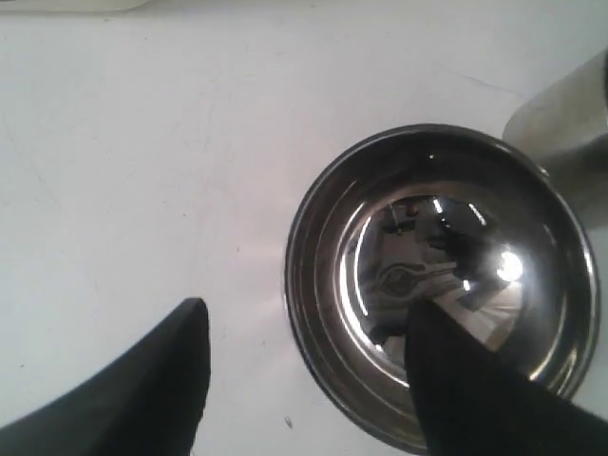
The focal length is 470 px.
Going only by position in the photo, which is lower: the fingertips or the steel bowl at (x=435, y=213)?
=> The fingertips are lower in the photo.
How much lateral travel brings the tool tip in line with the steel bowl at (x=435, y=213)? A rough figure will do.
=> 5 cm to the right or so.
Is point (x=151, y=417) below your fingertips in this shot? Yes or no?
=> Yes.
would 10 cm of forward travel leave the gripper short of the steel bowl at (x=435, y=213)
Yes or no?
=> no
